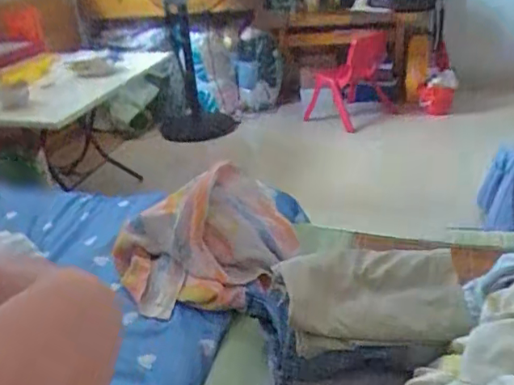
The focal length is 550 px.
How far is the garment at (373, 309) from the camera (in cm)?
78.6
